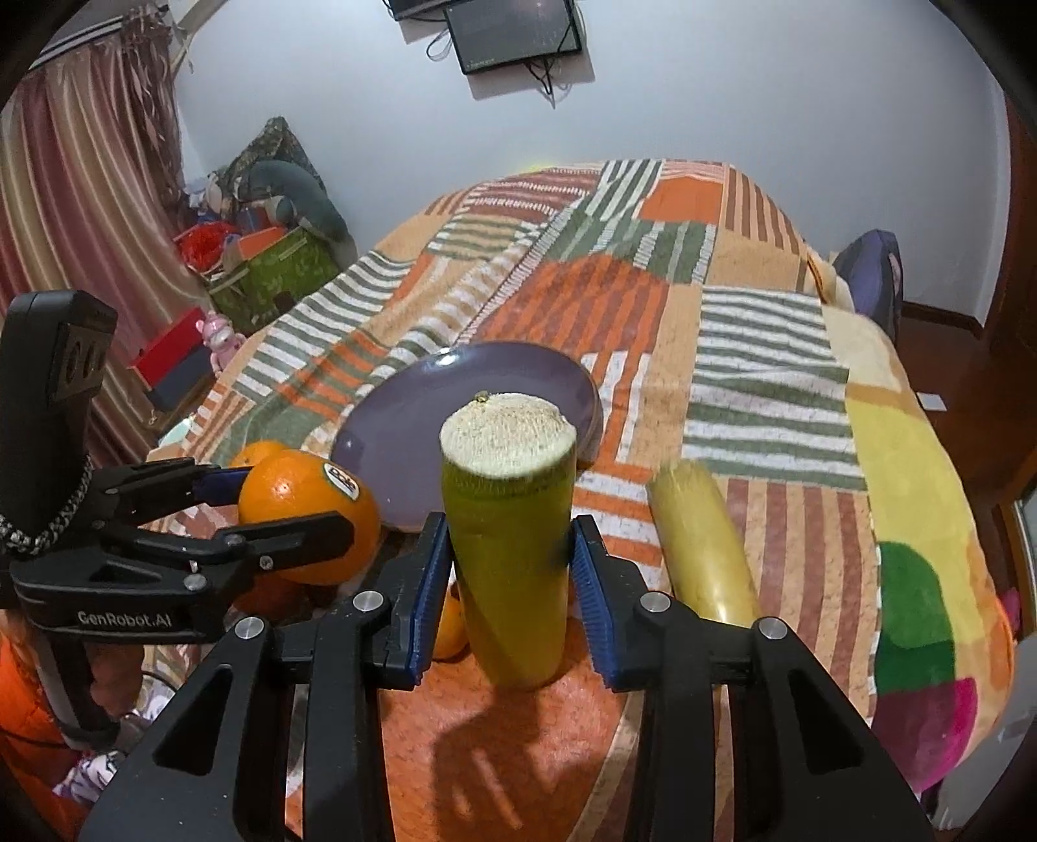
Input: Determine the physical width of the thick yellow-green cut stalk at (509,448). Answer in mm.
Output: 31 millimeters, roughly.
Input: Camera-wise, the green box or the purple plate, which is closer?
Output: The purple plate is closer to the camera.
